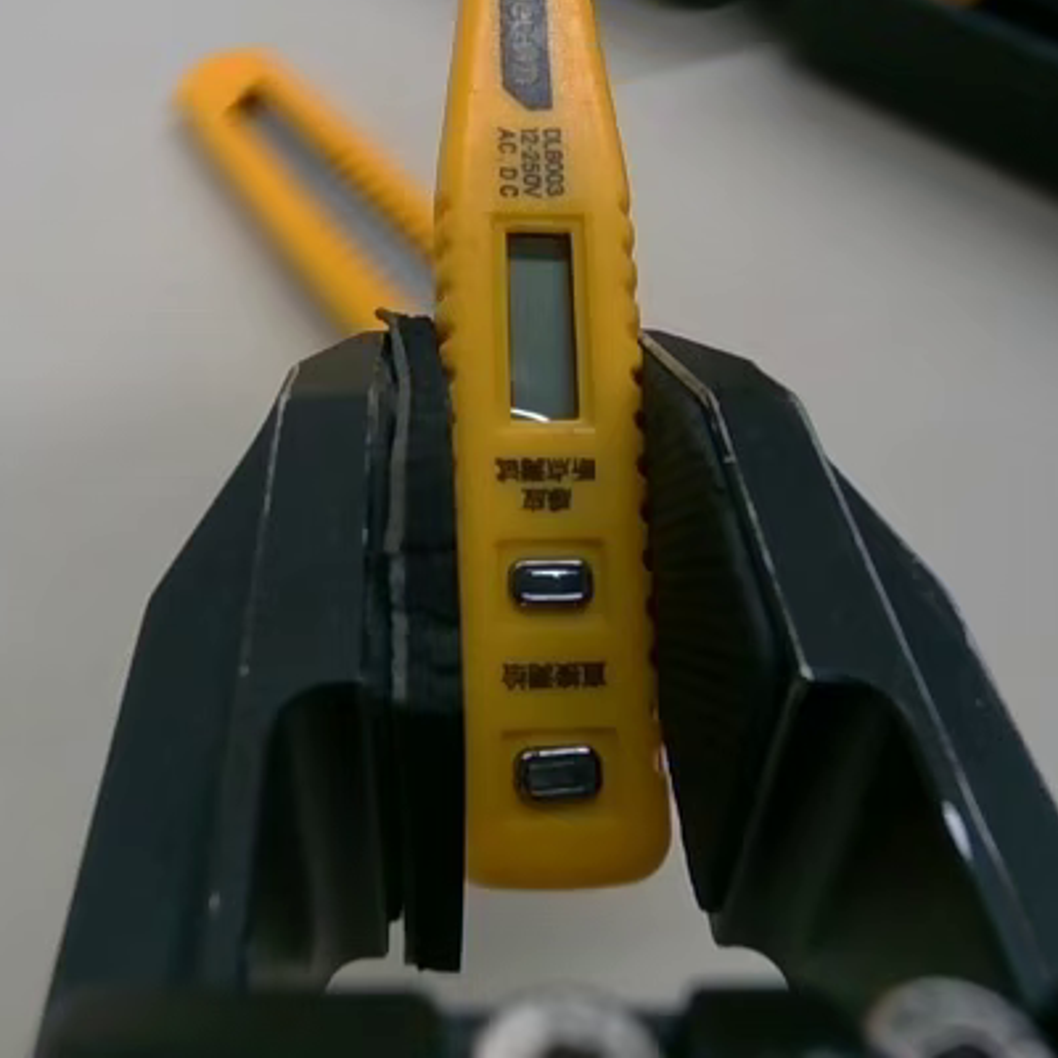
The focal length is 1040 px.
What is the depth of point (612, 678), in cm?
7.4
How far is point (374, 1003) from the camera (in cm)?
5.1
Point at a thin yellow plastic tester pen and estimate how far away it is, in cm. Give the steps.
Pixel: (540, 294)
Opposite edges: (443, 343), (636, 332)
Size in pixels = sqrt((636 - 443)^2 + (343 - 332)^2) = 193 px
Real size: about 1.5 cm
Depth = focal length * real size / size in pixels = 1040 * 1.5 / 193 = 8.1 cm
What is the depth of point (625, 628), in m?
0.07
